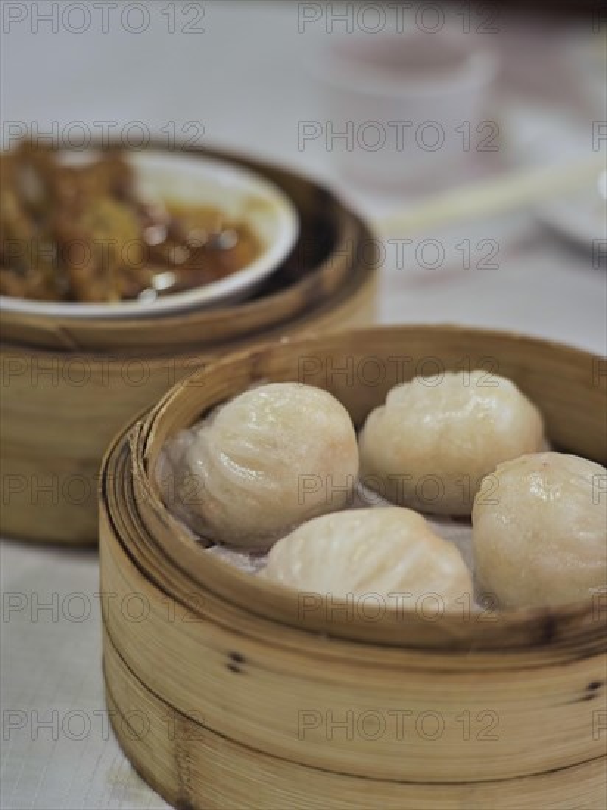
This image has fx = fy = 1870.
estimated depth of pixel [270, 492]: 516 mm
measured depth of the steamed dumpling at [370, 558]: 475 mm
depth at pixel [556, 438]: 572 mm
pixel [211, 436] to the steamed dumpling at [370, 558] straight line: 71 mm
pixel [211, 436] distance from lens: 523 mm
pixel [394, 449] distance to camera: 540 mm
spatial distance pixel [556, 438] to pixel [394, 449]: 60 mm
